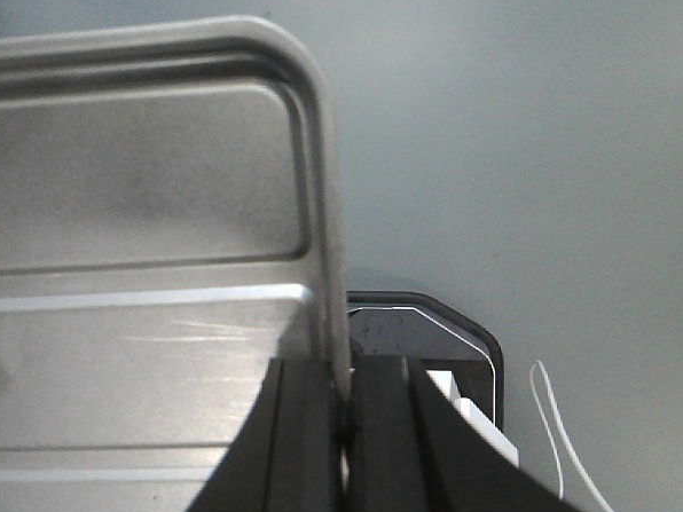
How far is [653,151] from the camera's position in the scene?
968 millimetres

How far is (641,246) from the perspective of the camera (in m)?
0.98

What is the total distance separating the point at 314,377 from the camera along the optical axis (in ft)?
0.36

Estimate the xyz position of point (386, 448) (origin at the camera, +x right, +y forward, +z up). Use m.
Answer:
(0.007, 0.090, -0.030)

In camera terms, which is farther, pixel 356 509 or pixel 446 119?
pixel 446 119

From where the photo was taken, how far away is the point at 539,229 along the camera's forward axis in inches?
36.46

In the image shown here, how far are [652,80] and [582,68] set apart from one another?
126mm

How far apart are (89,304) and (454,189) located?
881 millimetres

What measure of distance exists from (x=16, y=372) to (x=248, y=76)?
85mm

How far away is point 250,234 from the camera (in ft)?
0.38

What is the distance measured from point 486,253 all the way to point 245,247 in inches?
34.84

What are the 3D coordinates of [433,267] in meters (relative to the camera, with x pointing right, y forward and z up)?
(0.164, 1.009, -0.020)

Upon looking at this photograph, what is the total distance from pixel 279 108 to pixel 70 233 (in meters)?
0.05

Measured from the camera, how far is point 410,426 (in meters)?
0.10

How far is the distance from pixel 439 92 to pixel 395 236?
261mm

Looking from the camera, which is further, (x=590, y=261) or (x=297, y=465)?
(x=590, y=261)

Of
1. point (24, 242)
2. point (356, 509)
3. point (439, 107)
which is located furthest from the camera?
point (439, 107)

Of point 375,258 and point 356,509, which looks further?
point 375,258

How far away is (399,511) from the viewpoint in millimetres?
80

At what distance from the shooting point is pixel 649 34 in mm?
952

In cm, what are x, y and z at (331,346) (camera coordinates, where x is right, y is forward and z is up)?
(-0.2, 12.6, -2.0)

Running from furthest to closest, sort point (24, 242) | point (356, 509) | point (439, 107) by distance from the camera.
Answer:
point (439, 107) → point (24, 242) → point (356, 509)

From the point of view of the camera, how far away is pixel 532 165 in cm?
92.1
